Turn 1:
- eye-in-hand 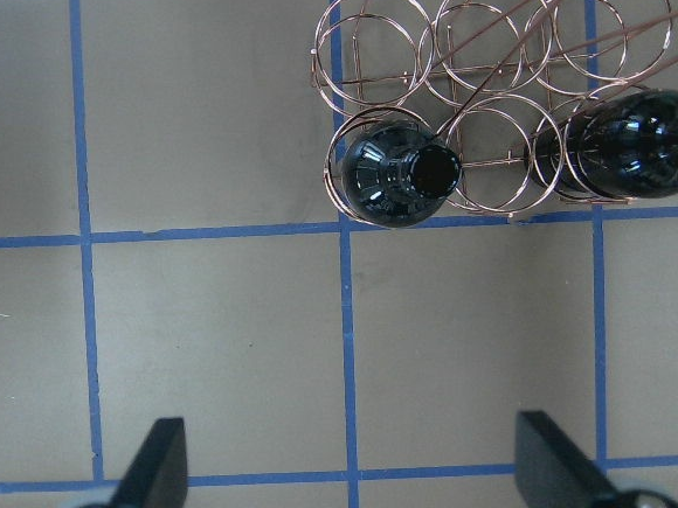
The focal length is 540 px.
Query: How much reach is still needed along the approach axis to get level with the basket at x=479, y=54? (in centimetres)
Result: 36.0 cm or so.
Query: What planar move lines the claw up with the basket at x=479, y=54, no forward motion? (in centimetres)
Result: I'd say 14.8 cm right and 18.8 cm up.
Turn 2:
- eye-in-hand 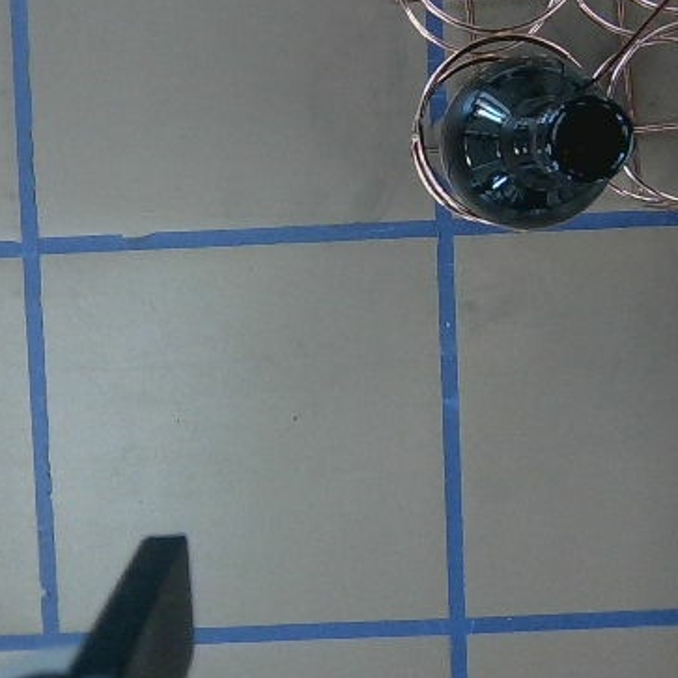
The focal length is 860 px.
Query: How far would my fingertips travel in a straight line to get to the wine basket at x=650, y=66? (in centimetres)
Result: Estimated at 40.2 cm.
